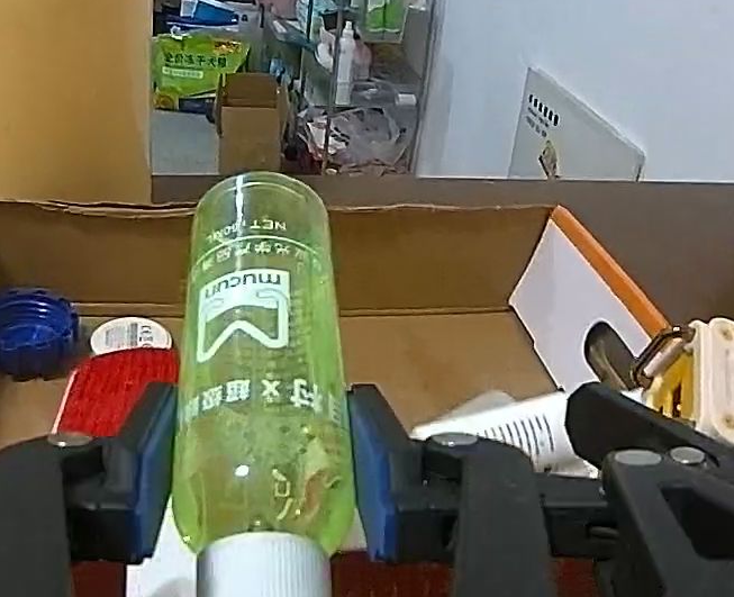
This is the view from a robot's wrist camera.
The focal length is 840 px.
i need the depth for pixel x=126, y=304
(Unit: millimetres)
Its depth is about 441 mm.
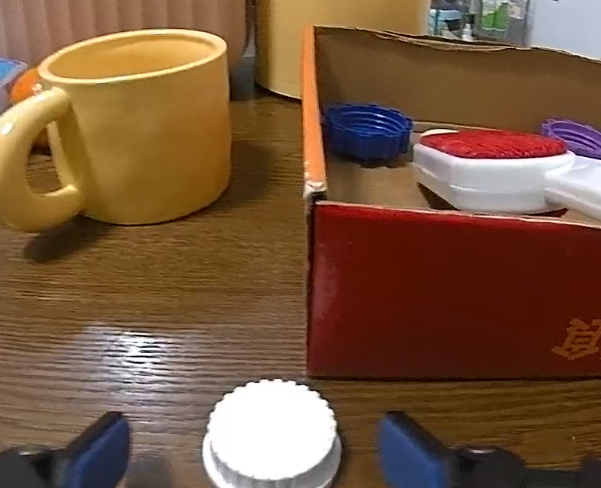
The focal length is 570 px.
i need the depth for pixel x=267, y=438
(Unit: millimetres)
Its depth is about 154 mm.
